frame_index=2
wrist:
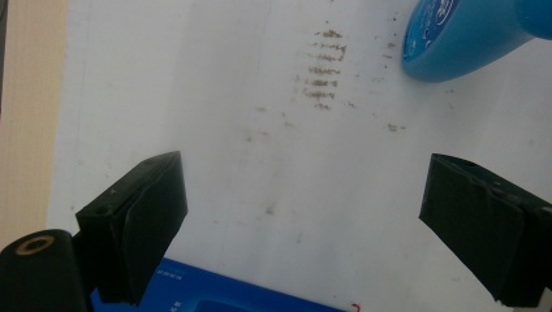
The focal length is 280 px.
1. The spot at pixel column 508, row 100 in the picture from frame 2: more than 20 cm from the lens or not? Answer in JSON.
{"estimate": true}
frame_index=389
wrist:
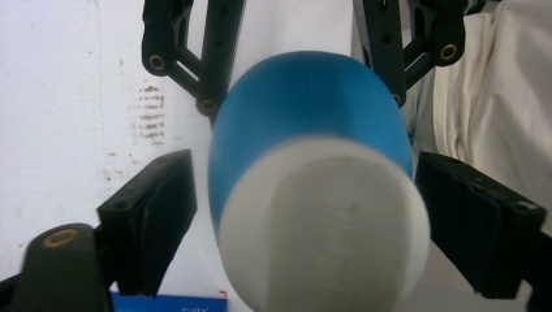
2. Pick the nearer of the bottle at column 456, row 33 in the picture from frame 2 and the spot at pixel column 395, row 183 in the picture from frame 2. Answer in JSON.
{"estimate": "bottle at column 456, row 33 in the picture from frame 2"}
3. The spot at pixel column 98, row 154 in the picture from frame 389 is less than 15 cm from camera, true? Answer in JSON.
{"estimate": false}
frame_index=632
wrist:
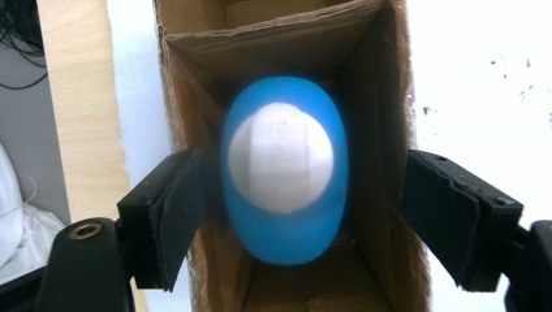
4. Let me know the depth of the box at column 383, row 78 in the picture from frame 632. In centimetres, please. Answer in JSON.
{"estimate_cm": 12.8}
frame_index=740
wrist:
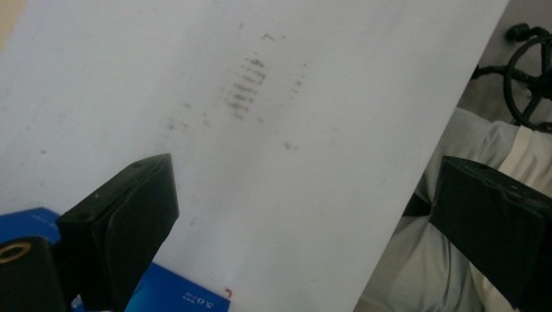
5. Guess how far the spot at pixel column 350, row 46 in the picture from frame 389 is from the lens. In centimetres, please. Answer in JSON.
{"estimate_cm": 33.6}
